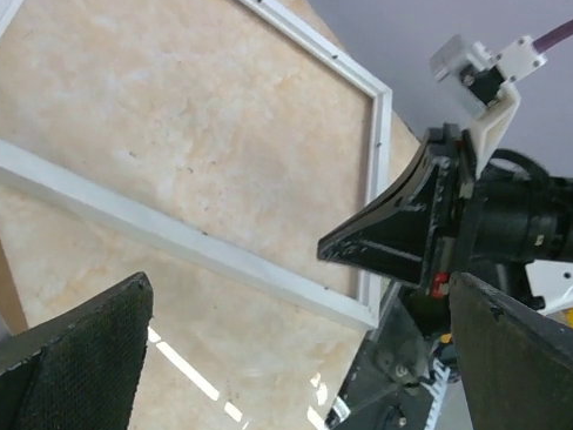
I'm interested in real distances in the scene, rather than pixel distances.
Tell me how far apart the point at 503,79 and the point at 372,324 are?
324 millimetres

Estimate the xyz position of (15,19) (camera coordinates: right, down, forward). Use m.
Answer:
(-0.225, -0.163, 0.427)

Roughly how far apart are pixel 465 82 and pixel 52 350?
0.837ft

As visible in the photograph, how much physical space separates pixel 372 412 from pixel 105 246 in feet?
1.03

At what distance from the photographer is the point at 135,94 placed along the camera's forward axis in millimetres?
476

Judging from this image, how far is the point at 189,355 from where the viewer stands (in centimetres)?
42.5

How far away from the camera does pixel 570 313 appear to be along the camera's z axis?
0.84m

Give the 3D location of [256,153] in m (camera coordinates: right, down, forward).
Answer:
(-0.032, -0.065, 0.543)

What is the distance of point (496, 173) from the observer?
0.32m

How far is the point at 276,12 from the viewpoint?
604mm

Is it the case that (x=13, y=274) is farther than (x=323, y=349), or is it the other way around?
(x=323, y=349)

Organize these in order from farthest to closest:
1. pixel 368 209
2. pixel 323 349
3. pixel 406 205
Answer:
pixel 323 349 > pixel 368 209 > pixel 406 205

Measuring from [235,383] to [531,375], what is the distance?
1.234 ft

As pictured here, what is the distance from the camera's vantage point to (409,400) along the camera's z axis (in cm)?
55.4

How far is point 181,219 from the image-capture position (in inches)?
18.15

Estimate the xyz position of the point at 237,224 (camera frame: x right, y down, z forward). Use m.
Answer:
(-0.047, 0.010, 0.498)

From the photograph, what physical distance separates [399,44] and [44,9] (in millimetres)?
489

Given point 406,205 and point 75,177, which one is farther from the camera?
point 75,177

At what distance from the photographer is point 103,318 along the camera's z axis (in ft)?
0.36

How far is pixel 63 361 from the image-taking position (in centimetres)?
9.3

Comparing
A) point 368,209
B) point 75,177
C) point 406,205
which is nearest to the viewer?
point 406,205

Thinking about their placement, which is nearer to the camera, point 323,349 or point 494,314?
point 494,314

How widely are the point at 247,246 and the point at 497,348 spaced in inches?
15.52
